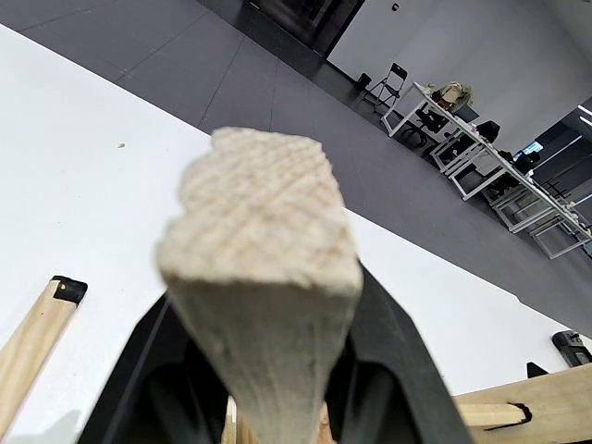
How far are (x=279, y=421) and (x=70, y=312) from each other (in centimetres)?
19.5

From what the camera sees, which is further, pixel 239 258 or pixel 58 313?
pixel 58 313

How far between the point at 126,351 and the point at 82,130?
1.113 feet

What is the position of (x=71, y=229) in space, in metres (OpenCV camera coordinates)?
(-0.181, 0.000, 0.235)

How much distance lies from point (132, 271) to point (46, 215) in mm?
81

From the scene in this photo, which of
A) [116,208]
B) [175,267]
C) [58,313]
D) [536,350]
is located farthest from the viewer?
[536,350]

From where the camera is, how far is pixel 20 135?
0.861 ft

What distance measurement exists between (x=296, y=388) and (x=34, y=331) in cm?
20.3

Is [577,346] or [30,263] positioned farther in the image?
[577,346]

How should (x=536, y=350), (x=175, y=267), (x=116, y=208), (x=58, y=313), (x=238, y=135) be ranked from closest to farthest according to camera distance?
(x=175, y=267) < (x=238, y=135) < (x=58, y=313) < (x=116, y=208) < (x=536, y=350)

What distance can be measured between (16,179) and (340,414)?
30.6cm

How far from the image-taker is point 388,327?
0.062 meters

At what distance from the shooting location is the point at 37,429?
0.523 ft

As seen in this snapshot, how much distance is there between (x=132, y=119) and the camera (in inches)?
14.22

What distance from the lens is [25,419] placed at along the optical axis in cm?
15.9

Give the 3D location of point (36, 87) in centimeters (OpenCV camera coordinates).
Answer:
(-28.4, -16.0, 31.0)

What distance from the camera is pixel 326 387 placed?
0.068m

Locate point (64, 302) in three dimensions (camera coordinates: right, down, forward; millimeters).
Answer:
(-154, 51, 193)

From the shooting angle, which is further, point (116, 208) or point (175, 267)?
point (116, 208)

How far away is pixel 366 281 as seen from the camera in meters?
0.071

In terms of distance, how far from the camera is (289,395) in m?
0.062

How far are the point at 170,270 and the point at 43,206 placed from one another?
0.868 feet

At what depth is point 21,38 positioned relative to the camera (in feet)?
1.122
